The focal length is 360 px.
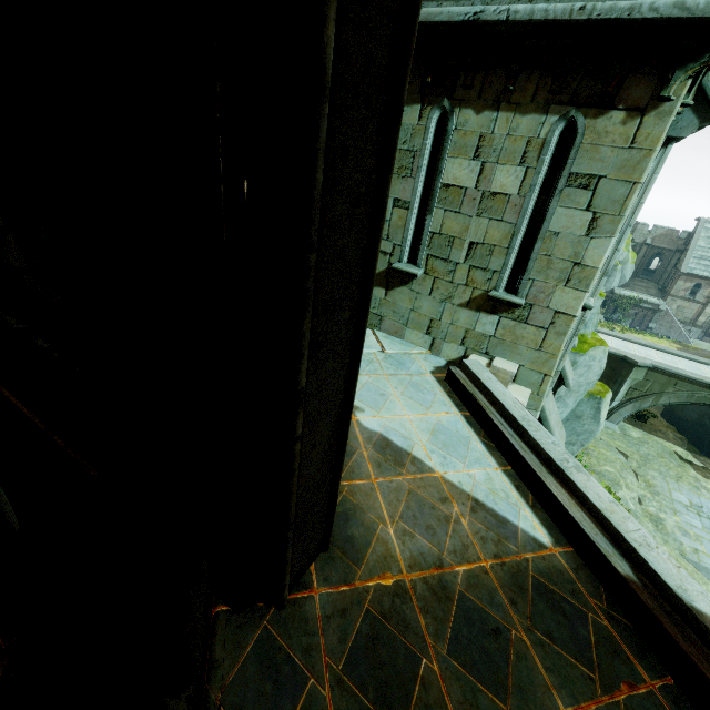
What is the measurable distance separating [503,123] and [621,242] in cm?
282

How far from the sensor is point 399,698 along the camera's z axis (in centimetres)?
214

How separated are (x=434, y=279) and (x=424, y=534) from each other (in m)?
3.84

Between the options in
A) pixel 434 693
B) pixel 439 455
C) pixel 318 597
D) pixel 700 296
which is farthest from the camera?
pixel 700 296

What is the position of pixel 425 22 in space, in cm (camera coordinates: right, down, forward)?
(86, -404, 431)

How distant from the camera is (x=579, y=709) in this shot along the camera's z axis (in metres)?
2.21

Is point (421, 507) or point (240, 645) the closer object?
point (240, 645)

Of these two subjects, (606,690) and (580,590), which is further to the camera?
(580,590)

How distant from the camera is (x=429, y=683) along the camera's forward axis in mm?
2219

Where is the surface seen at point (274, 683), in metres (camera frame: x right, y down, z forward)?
(-0.48, 1.96, 2.12)

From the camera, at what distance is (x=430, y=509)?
334 centimetres

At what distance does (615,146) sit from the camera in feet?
13.2

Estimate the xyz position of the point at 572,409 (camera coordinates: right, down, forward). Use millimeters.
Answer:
(9105, 2294, 14828)

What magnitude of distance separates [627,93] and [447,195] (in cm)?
212

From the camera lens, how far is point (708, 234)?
1700 inches

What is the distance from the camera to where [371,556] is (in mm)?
2871

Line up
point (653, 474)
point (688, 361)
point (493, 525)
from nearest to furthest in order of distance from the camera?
point (493, 525)
point (653, 474)
point (688, 361)

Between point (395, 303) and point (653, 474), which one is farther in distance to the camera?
point (653, 474)

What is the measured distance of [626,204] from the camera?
4145mm

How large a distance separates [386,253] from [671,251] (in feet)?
195

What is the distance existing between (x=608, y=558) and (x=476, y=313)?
11.5ft

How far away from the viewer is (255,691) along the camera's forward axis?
2.08m

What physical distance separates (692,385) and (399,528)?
2635 centimetres
